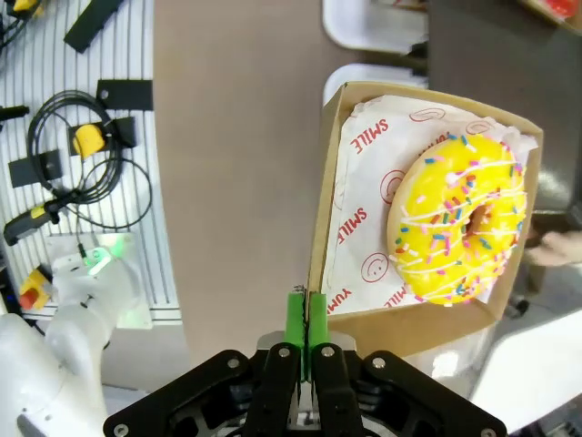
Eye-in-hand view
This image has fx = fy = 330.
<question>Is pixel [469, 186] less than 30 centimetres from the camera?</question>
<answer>yes</answer>
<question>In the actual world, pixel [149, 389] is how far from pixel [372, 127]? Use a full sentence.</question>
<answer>Pixel [372, 127] lies at a distance from pixel [149, 389] of about 210.9 centimetres.</answer>
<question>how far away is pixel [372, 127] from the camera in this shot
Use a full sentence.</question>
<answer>Relative to the camera, pixel [372, 127] sits at a depth of 15.6 centimetres.</answer>
